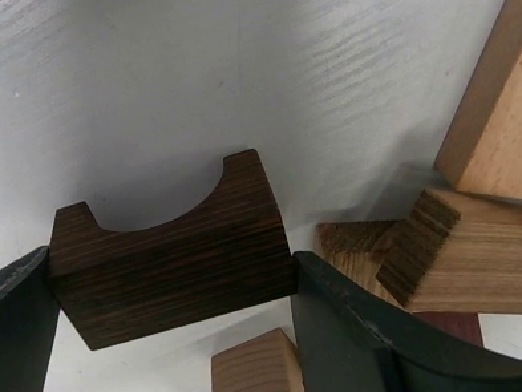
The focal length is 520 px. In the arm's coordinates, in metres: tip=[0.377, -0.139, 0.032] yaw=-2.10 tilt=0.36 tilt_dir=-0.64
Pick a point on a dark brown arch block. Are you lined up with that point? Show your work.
Dark brown arch block: at (126, 286)
Going straight down, the gripper lands at: (177, 261)
Error right in the image: about -0.013 m
Error up in the image: about 0.004 m
Image right, in the arm's axes = (cos(yaw), sin(yaw)) = (cos(-2.10), sin(-2.10)) = (-0.505, -0.863)
Image up, in the arm's axes = (-sin(yaw), cos(yaw)) = (0.863, -0.505)
Move = error right * image right + error up * image up = -0.013 * (-0.505, -0.863) + 0.004 * (0.863, -0.505) = (0.010, 0.009) m
New position = tip + move = (0.377, -0.139) + (0.010, 0.009) = (0.387, -0.130) m
Distance to move = sqrt(0.010^2 + 0.009^2) = 0.013 m
Lined up (within 0.02 m)? 0.013 < 0.02, so yes
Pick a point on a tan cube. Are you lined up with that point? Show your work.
Tan cube: at (257, 376)
Going straight down, the gripper lands at: (177, 261)
Error right in the image: about 0.026 m
Error up in the image: about -0.048 m
Image right, in the arm's axes = (cos(yaw), sin(yaw)) = (cos(-2.10), sin(-2.10)) = (-0.505, -0.863)
Image up, in the arm's axes = (-sin(yaw), cos(yaw)) = (0.863, -0.505)
Move = error right * image right + error up * image up = 0.026 * (-0.505, -0.863) + (-0.048) * (0.863, -0.505) = (-0.055, 0.002) m
New position = tip + move = (0.377, -0.139) + (-0.055, 0.002) = (0.322, -0.137) m
Distance to move = sqrt((-0.055)^2 + 0.002^2) = 0.055 m
Lined up (within 0.02 m)? 0.055 >= 0.02, so no
